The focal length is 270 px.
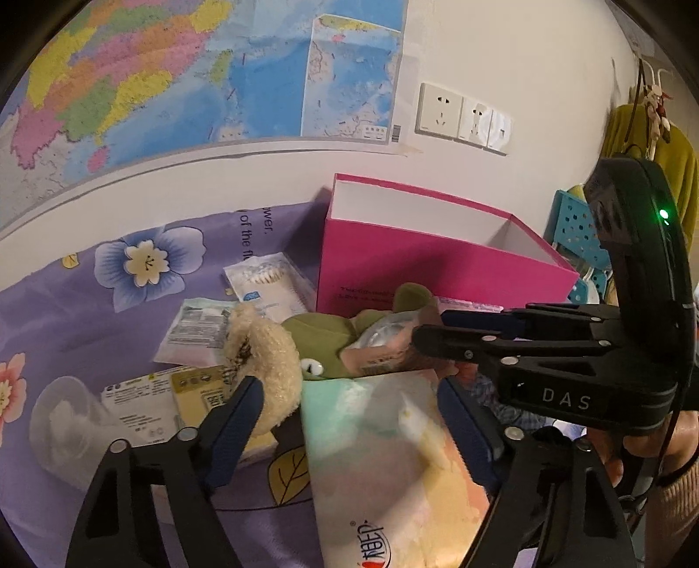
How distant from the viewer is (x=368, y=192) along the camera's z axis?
0.339 m

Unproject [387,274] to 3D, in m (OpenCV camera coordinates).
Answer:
(0.031, -0.027, 0.223)

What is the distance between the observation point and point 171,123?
0.682 feet

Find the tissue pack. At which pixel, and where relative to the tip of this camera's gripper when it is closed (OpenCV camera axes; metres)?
[393, 471], offset (0.021, 0.044, -0.020)

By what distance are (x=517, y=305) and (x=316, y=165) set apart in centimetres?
30.4

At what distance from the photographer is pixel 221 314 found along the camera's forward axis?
0.808 ft

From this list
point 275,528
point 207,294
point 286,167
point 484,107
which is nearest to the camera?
point 275,528

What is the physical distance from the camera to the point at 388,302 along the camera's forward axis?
243 millimetres

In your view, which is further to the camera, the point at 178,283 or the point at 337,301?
the point at 178,283

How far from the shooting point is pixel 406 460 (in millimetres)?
115

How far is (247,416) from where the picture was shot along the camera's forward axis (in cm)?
9.3

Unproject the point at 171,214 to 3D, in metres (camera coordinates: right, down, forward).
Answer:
(-0.234, -0.120, 0.278)

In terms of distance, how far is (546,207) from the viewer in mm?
600

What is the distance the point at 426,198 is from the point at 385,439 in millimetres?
321

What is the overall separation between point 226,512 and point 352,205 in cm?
36.6

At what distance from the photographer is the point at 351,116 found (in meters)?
0.299

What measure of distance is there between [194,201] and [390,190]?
261 millimetres

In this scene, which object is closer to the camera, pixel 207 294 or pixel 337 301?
pixel 337 301
